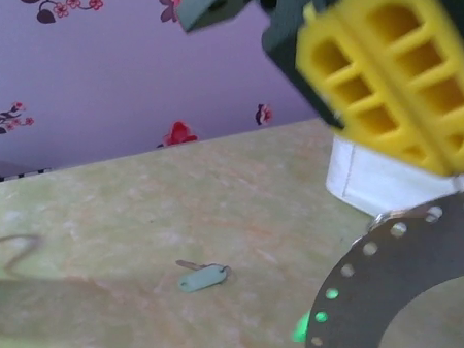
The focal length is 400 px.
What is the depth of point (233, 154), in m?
0.620
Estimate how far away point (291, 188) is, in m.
0.532
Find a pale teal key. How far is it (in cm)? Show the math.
Position in the image: (204, 276)
Edges: (183, 276), (227, 276)
Span in the image = 227 - 183 = 44 px
Real span ≈ 4.3 cm
Distance = focal length * real span / span in the image = 400 * 4.3 / 44 = 39.1 cm
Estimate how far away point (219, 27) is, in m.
0.669
